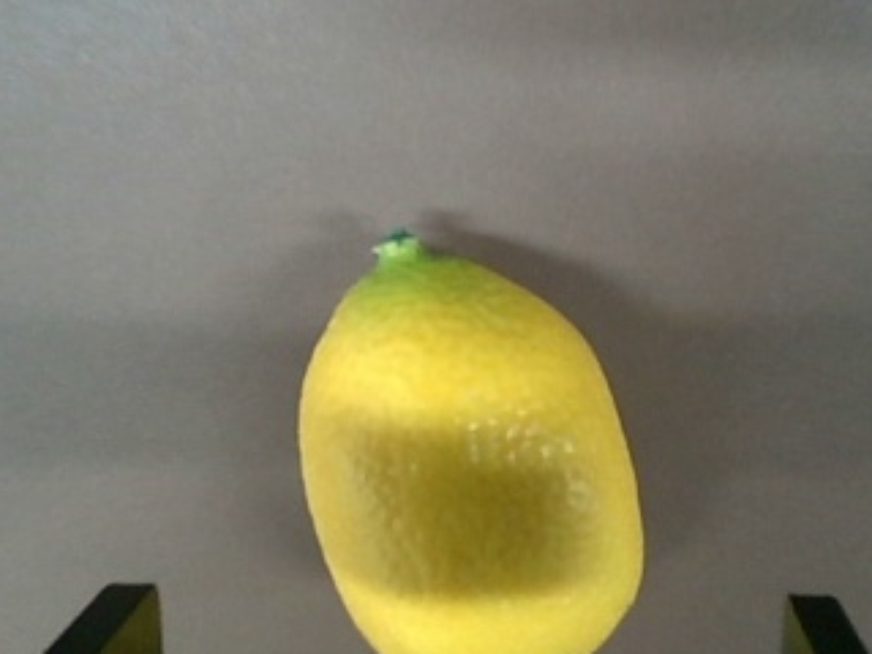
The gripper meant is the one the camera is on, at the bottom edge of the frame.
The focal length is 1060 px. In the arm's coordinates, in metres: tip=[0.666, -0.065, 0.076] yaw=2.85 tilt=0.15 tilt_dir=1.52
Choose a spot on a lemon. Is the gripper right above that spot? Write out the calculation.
Lemon: pixel (470, 475)
Going straight down, the gripper lands at: (476, 573)
Error right in the image ~ 0.000 m
Error up in the image ~ 0.018 m
Image right, in the arm's axes = (cos(yaw), sin(yaw)) = (cos(2.85), sin(2.85)) = (-0.958, 0.287)
Image up, in the arm's axes = (-sin(yaw), cos(yaw)) = (-0.287, -0.958)
Move = error right * image right + error up * image up = 0.000 * (-0.958, 0.287) + 0.018 * (-0.287, -0.958) = (-0.005, -0.017) m
Target = tip + move = (0.666, -0.065) + (-0.005, -0.017) = (0.661, -0.082) m
Length of the move = sqrt((-0.005)**2 + (-0.017)**2) = 0.018 m
Lined up (within 0.02 m)? 0.018 < 0.02, so yes
